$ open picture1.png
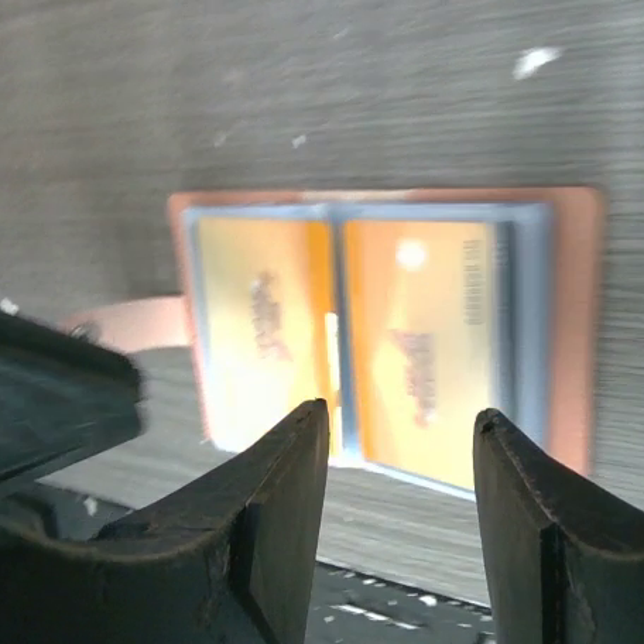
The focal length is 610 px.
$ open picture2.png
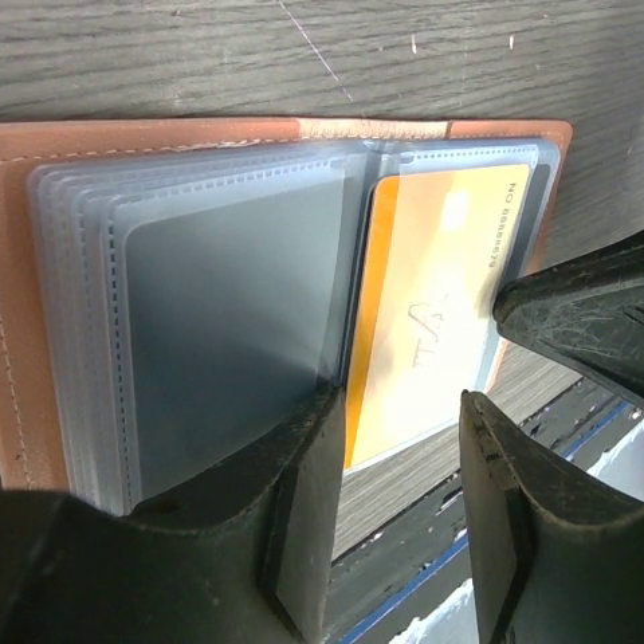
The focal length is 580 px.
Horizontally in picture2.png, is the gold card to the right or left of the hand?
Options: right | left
right
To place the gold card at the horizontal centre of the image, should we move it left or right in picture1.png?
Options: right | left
left
